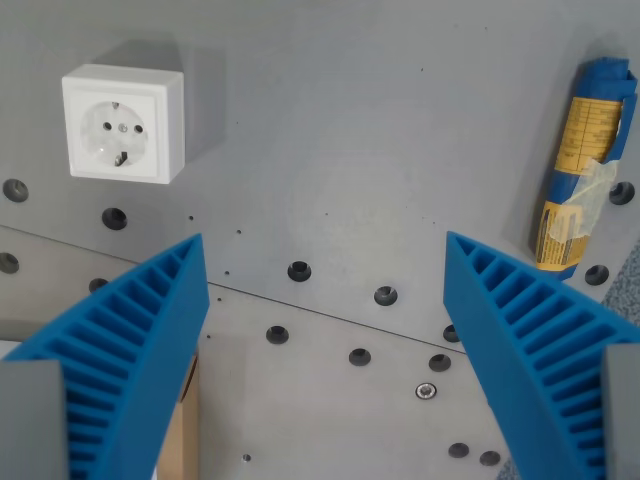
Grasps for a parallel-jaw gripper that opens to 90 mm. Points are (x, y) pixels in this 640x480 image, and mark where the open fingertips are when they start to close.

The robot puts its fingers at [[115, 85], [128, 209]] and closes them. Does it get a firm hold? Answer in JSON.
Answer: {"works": false, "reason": "finger_hits_object"}

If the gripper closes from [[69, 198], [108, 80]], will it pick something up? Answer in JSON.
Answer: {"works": false, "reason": "finger_hits_object"}

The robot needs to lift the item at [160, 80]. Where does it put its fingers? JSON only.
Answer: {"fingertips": [[63, 116], [196, 127]]}

